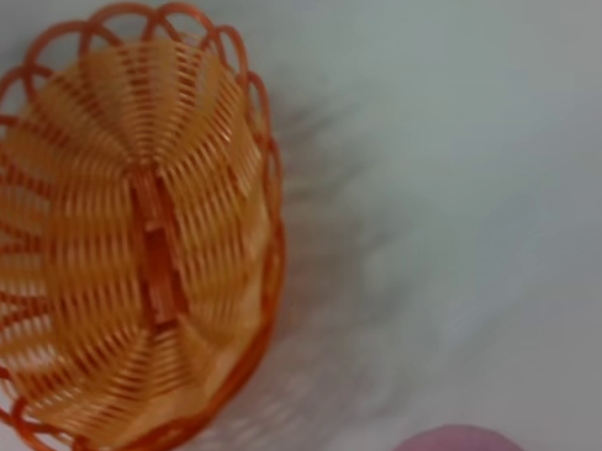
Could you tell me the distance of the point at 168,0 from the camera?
14.34 inches

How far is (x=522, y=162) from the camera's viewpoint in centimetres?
27.1

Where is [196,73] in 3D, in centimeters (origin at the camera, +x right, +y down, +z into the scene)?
(-4.2, -6.2, 30.0)

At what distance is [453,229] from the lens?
265 millimetres

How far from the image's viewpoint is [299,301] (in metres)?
0.269

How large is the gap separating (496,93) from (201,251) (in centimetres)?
12.8

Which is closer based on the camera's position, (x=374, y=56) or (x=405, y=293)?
(x=405, y=293)

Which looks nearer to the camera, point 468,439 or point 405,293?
point 468,439

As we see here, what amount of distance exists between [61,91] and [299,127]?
102 millimetres

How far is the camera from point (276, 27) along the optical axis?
336 mm

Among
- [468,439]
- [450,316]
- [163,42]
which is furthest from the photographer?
[163,42]

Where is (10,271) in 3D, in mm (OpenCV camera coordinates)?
(-108, 17, 279)

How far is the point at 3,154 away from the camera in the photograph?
0.299 metres

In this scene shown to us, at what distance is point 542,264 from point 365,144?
0.082m

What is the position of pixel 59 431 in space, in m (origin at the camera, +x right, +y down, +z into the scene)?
(-0.078, 0.066, 0.244)

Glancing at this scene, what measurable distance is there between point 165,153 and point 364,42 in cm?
9.7

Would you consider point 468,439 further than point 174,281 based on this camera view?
No

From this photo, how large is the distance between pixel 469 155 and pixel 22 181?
0.175 m

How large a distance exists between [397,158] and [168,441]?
133mm

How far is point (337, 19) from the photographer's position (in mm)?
328

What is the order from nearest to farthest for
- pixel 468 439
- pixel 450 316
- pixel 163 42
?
pixel 468 439 < pixel 450 316 < pixel 163 42

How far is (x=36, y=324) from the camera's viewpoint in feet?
0.896

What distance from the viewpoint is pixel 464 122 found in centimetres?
28.5
